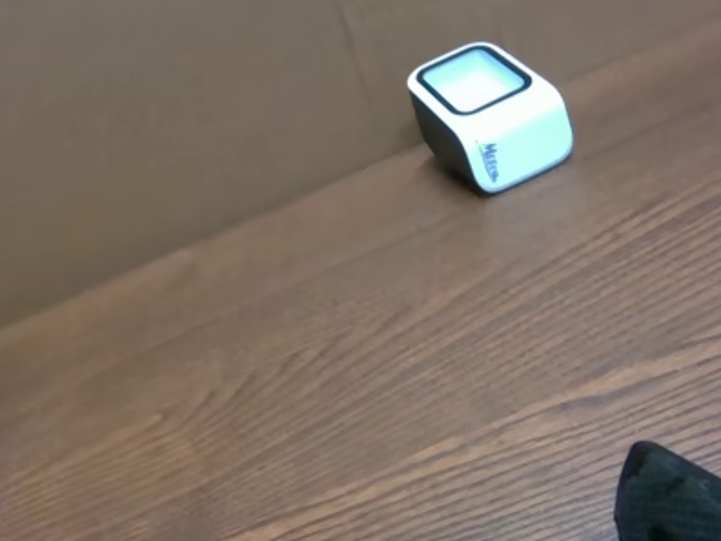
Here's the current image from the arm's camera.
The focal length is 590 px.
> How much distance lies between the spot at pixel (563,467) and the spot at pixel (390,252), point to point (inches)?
9.1 inches
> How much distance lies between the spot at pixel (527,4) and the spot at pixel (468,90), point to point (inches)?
6.6 inches
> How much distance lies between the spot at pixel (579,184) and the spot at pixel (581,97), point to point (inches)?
6.9 inches
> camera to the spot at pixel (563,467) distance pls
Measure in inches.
It's roughly 10.8 inches from the lens.
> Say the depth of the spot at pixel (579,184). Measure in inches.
Looks like 18.3 inches.
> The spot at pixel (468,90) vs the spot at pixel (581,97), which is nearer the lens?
That would be the spot at pixel (468,90).
